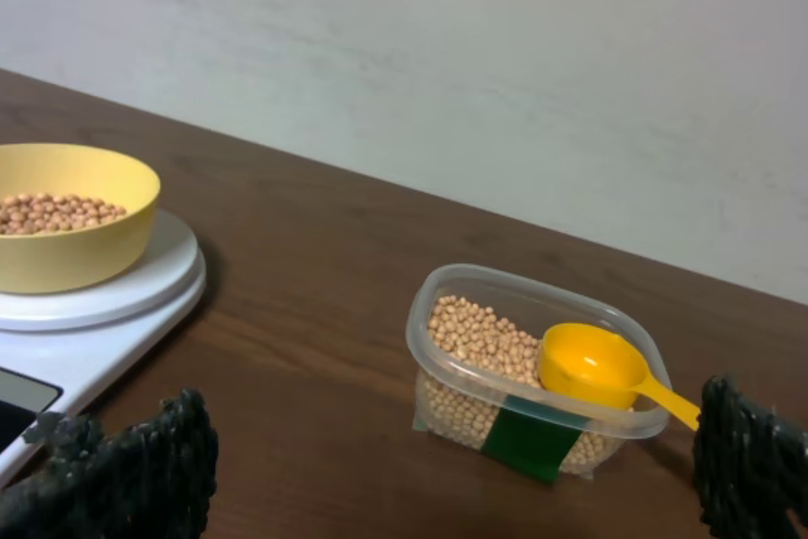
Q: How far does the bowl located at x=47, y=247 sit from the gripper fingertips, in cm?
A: approx. 25.4 cm
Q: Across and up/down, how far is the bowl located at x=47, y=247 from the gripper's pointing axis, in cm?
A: left: 20.3 cm / down: 2.1 cm
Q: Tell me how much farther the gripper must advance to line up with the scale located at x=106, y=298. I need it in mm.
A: approx. 173 mm
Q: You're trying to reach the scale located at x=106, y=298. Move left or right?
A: left
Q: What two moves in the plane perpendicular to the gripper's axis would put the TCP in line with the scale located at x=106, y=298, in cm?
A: left: 19.8 cm / down: 6.2 cm
